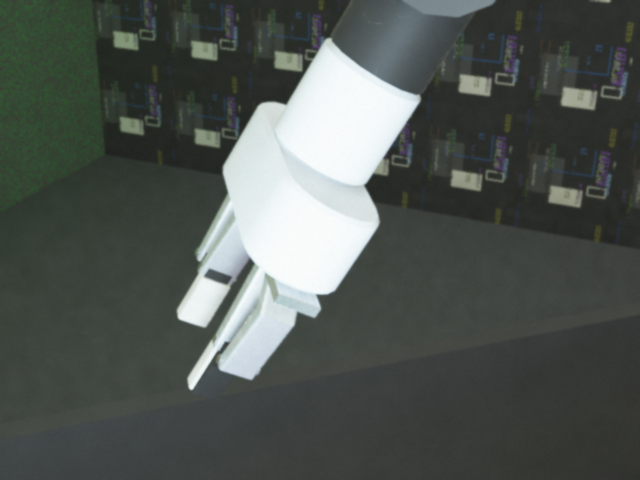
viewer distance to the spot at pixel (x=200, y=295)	0.5 m
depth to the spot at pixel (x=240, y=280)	3.1 m
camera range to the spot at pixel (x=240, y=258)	0.5 m
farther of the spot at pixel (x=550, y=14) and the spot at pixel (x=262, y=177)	the spot at pixel (x=550, y=14)
